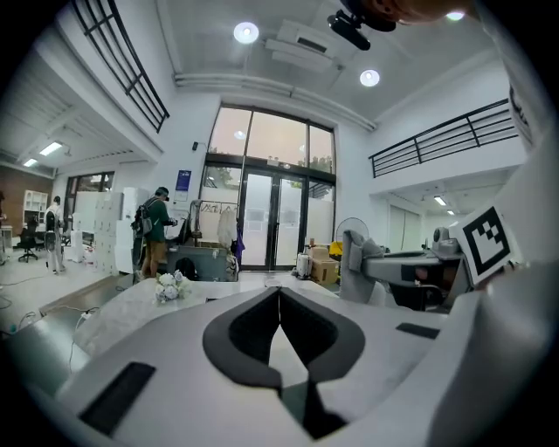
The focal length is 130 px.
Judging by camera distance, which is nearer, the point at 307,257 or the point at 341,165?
the point at 307,257

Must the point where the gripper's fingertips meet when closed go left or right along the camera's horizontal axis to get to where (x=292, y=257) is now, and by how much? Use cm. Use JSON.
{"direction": "right", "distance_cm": 35.8}

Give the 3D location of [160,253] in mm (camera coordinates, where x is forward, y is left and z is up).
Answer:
(1618, 1800, -461)

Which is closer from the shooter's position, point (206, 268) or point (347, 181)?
point (206, 268)

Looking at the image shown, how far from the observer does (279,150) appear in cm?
318.9

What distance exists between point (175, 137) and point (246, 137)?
1.730 metres

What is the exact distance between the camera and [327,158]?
11.754ft

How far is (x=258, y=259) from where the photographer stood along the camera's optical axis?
3.030 meters

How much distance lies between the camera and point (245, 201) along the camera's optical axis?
297.5cm

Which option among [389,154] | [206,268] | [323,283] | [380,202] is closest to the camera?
[206,268]

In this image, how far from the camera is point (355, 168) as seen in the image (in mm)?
3451

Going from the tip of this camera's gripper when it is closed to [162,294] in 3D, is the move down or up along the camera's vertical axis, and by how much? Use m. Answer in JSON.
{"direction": "down", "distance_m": 0.268}

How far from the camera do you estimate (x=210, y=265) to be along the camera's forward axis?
2.111 metres

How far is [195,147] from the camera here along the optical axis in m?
2.355

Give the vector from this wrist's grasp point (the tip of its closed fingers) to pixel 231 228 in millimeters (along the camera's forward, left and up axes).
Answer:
(2415, 903, -36)

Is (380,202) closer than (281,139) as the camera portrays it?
No

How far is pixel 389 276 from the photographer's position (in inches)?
5.09

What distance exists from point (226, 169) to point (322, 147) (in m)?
2.833

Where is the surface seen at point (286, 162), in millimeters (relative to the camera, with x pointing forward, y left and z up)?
(3174, -242, 1550)

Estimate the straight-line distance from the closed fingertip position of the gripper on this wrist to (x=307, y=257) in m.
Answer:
2.671

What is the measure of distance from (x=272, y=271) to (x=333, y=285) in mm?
1419

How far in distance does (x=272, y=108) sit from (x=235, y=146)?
1.685 metres

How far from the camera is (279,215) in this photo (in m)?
3.158

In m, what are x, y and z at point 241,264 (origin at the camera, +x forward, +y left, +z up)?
(2.927, 0.827, -0.934)

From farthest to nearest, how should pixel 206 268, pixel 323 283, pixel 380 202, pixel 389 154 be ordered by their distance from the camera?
1. pixel 380 202
2. pixel 389 154
3. pixel 323 283
4. pixel 206 268

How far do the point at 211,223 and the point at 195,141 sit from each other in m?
1.857

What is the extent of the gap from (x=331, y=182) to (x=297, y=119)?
2.210 meters
